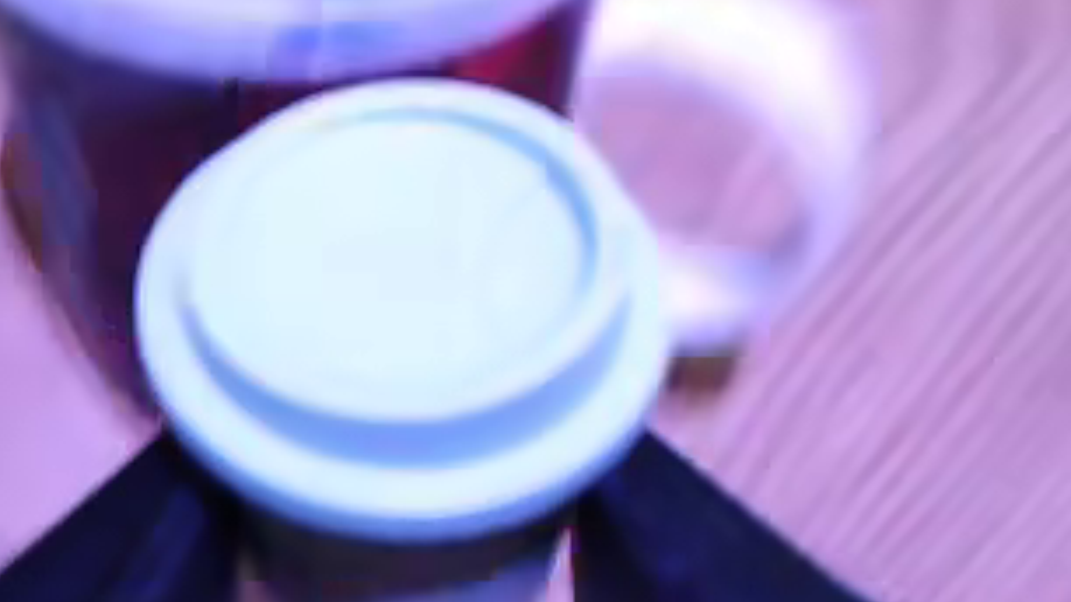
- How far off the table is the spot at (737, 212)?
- 0.0 cm
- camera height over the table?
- 17.8 cm
